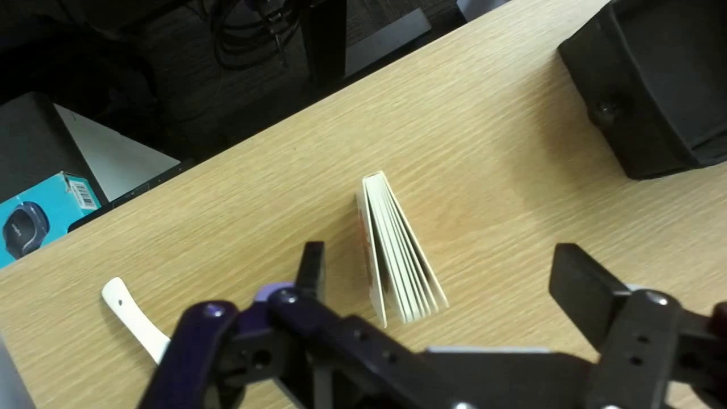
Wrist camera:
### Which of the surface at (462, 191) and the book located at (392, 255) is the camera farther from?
surface at (462, 191)

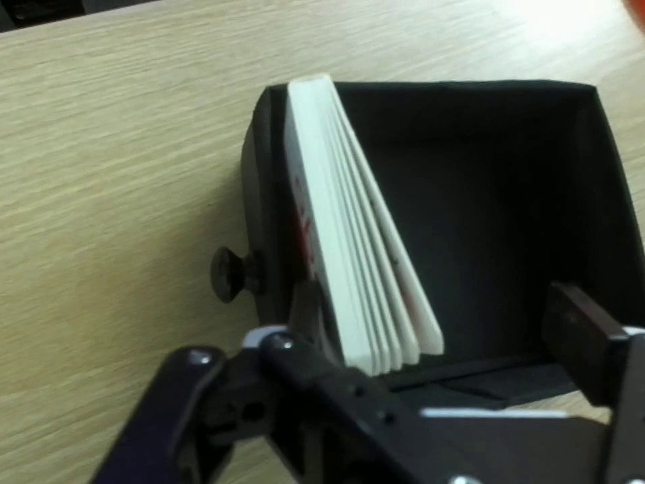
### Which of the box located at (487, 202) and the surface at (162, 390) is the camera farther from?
box located at (487, 202)

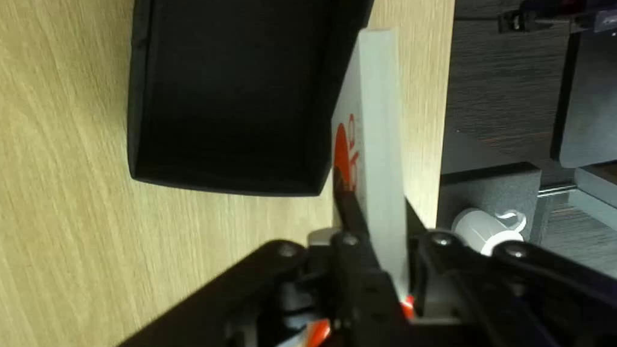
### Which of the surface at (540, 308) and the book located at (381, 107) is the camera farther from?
book located at (381, 107)

